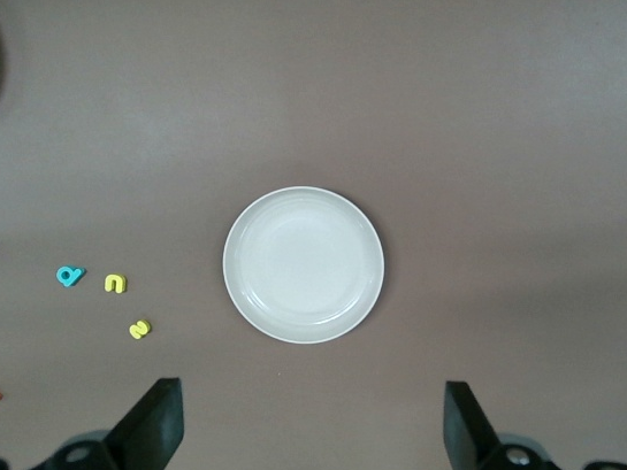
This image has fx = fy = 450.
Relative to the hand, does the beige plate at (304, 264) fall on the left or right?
Left
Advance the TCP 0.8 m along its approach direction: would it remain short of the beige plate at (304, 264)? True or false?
False
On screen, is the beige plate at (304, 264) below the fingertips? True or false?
False
